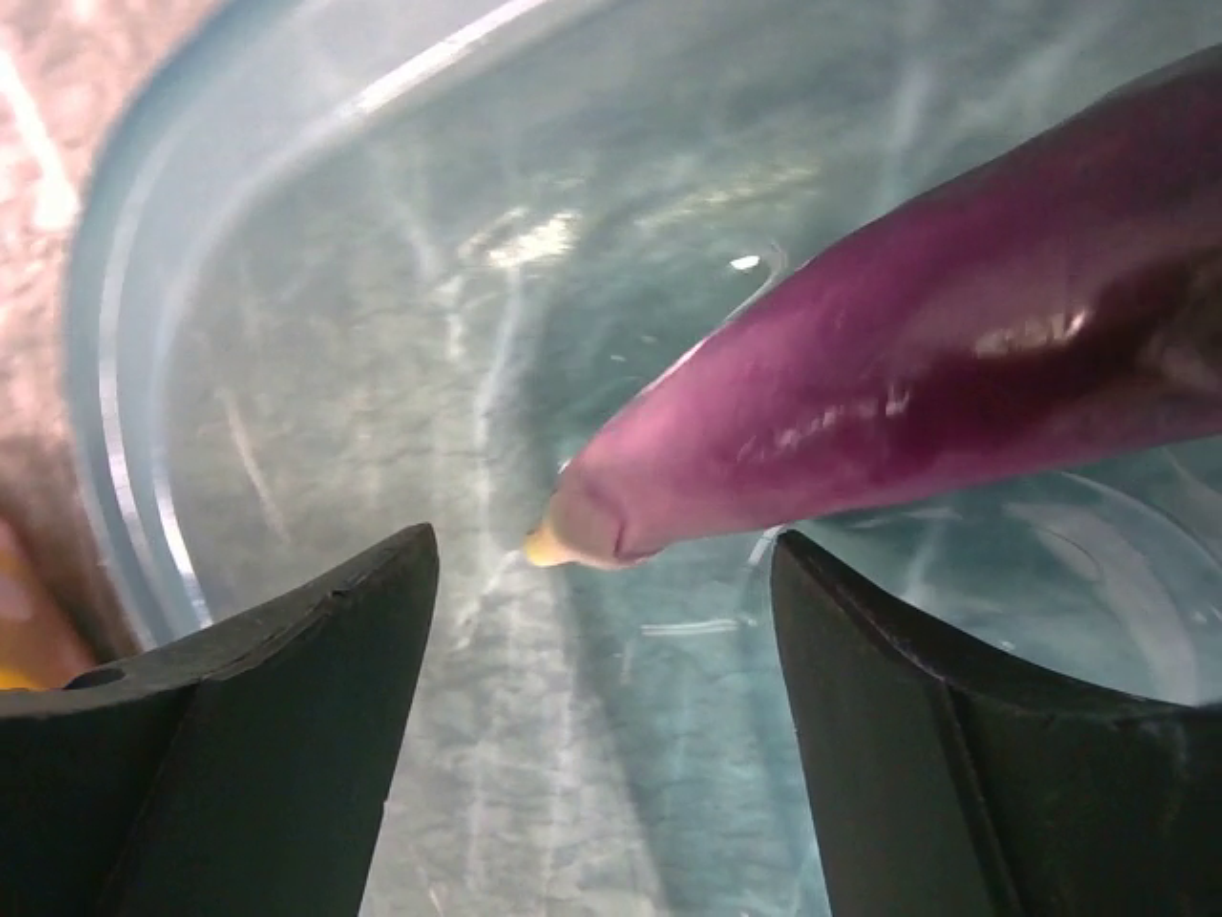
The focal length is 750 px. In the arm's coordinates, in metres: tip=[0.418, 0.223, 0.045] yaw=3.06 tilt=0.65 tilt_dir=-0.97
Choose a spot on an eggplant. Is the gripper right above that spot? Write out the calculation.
Eggplant: pixel (1020, 323)
Spot straight below the gripper: (598, 547)
Error right in the image ≈ 0.066 m
Error up in the image ≈ 0.053 m
Image right, in the arm's axes = (cos(yaw), sin(yaw)) = (cos(3.06), sin(3.06)) = (-0.997, 0.082)
Image up, in the arm's axes = (-sin(yaw), cos(yaw)) = (-0.082, -0.997)
Move = error right × image right + error up × image up = 0.066 × (-0.997, 0.082) + 0.053 × (-0.082, -0.997) = (-0.070, -0.047) m
Goal = tip + move = (0.418, 0.223) + (-0.070, -0.047) = (0.348, 0.176) m
Distance to move = √((-0.070)² + (-0.047)²) = 0.084 m
Lined up (within 0.02 m)? 0.084 ≥ 0.02, so no
